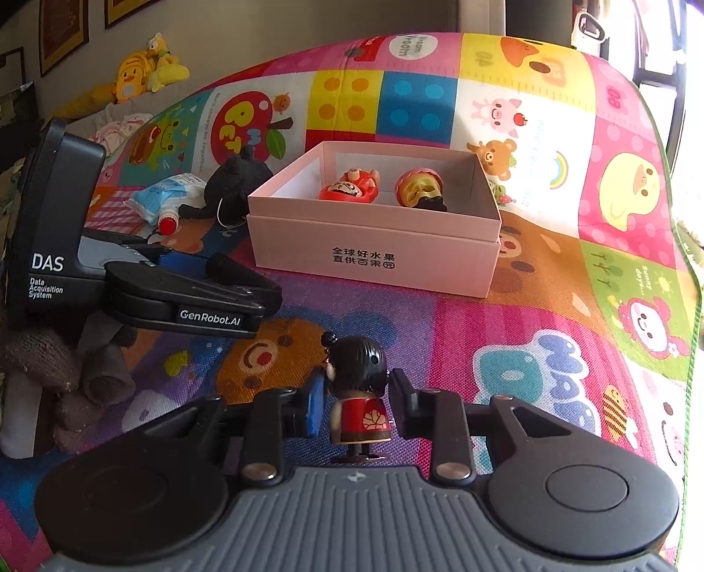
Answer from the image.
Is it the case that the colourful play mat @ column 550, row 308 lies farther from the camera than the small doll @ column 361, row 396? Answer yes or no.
Yes

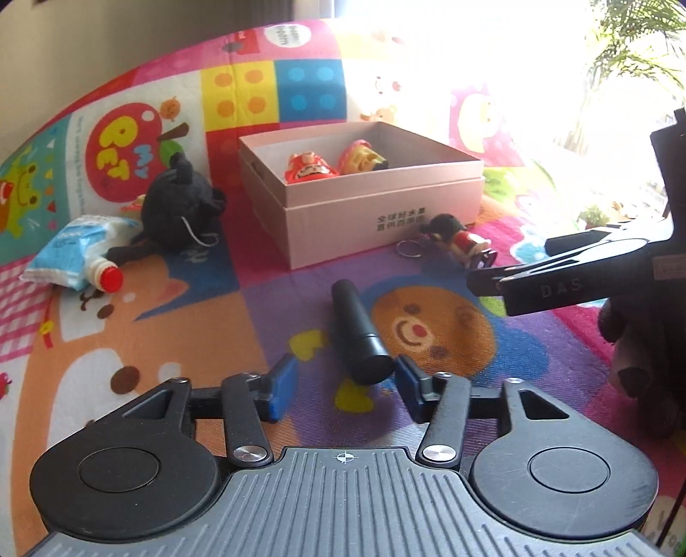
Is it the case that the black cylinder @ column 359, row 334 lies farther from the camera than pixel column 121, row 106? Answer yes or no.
No

